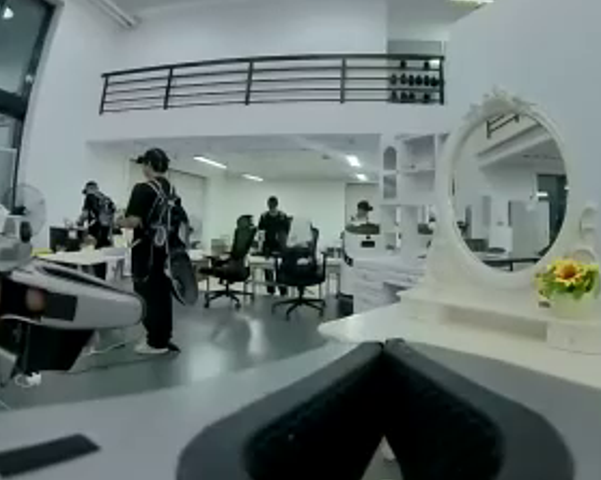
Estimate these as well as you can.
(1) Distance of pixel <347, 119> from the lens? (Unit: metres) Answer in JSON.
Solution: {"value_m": 4.549}
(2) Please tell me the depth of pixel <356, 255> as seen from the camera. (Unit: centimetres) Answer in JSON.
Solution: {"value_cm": 371.3}
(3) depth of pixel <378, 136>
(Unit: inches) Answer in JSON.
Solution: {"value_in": 180.6}
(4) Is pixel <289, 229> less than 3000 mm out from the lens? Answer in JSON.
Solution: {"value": false}
